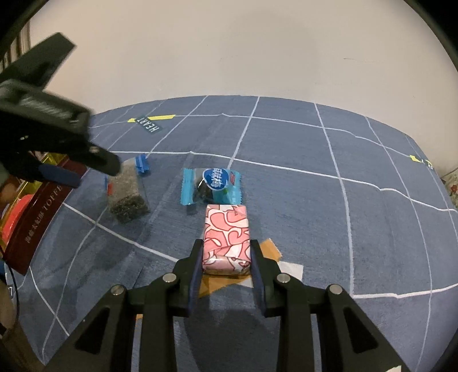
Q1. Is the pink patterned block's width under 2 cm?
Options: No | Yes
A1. No

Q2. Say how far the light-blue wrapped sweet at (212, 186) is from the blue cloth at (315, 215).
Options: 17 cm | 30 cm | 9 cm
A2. 9 cm

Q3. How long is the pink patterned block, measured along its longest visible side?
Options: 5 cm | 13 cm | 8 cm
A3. 5 cm

